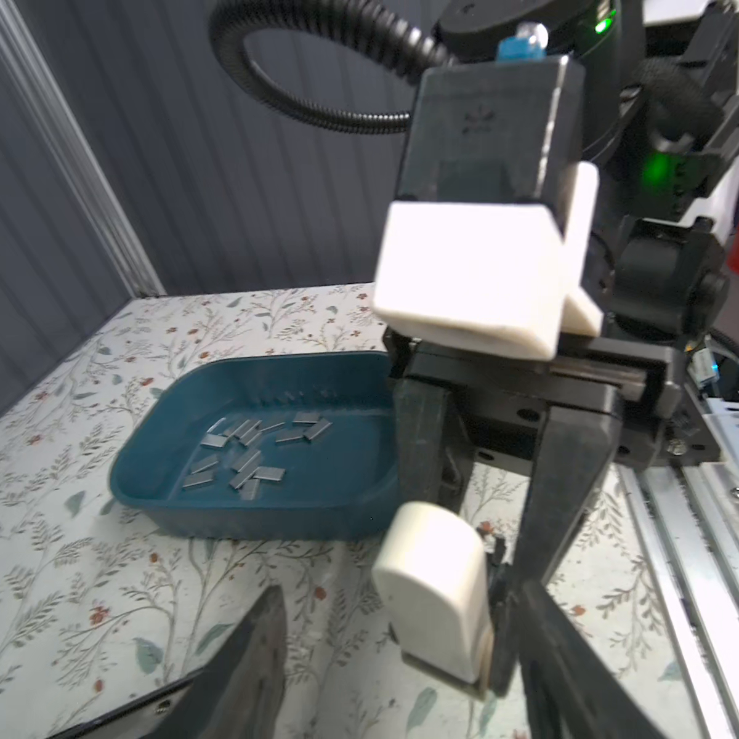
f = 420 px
- If air were blown at the blue tray at (256, 512) from the outside inward toward the photo's middle, which way would the blue tray at (256, 512) be pushed, right or left?
(a) left
(b) right
- (b) right
- Camera's-eye view: which sideways move, left or right, would carry the gripper clear of the staples at (250, 460)?
(a) right
(b) left
- (a) right
- If the white stapler at (429, 601) is struck on the side facing toward the staples at (250, 460), which way does it get knocked from the camera's view, left or right?
(a) left
(b) right
- (b) right
